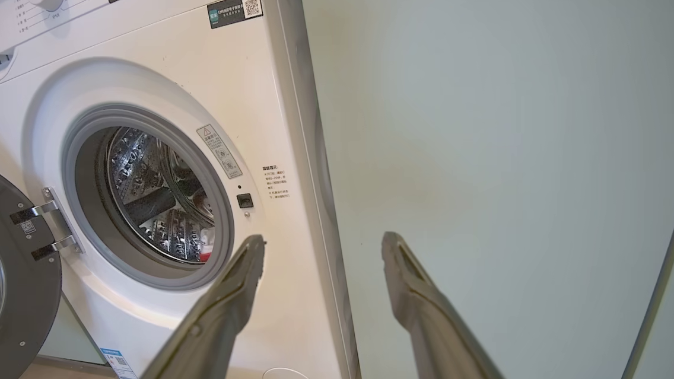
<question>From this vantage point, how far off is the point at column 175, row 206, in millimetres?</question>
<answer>790 mm</answer>
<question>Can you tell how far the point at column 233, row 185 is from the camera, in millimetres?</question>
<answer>425 mm</answer>
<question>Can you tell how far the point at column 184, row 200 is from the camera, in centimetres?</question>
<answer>82.2 cm</answer>
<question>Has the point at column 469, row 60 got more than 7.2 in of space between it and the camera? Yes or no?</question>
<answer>Yes</answer>
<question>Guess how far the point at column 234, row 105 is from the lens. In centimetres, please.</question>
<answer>36.1 cm</answer>
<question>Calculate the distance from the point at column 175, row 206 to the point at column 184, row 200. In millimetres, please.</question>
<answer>36 mm</answer>
